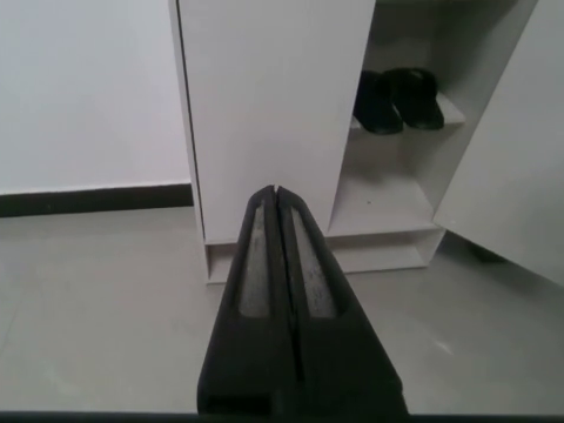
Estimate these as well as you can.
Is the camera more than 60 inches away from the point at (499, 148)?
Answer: no
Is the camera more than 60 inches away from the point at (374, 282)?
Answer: no
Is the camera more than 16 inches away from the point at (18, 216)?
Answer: yes
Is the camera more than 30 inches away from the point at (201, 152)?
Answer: no
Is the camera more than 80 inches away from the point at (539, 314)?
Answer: no
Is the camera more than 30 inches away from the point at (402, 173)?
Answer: yes
